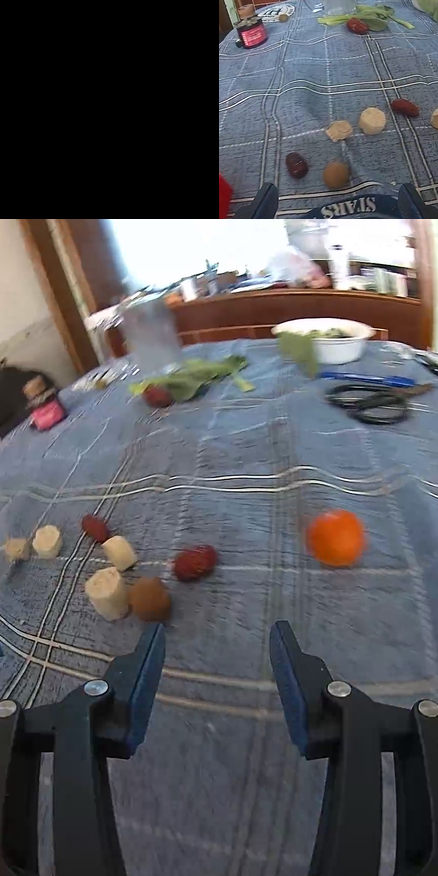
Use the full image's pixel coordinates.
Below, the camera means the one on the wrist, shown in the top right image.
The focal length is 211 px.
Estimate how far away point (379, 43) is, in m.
0.344
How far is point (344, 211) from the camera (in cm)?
16.8
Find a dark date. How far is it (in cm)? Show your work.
Position in the image: (297, 164)
Endpoints: (292, 152), (301, 178)
Span in the image = √((301 - 292)² + (178 - 152)²) = 28 px
Actual span ≈ 2.6 cm
Depth = focal length × actual span / span in the image = 211 × 2.6 / 28 = 19.6 cm
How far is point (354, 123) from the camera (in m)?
0.231
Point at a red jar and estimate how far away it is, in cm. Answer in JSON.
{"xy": [252, 34], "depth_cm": 37.3}
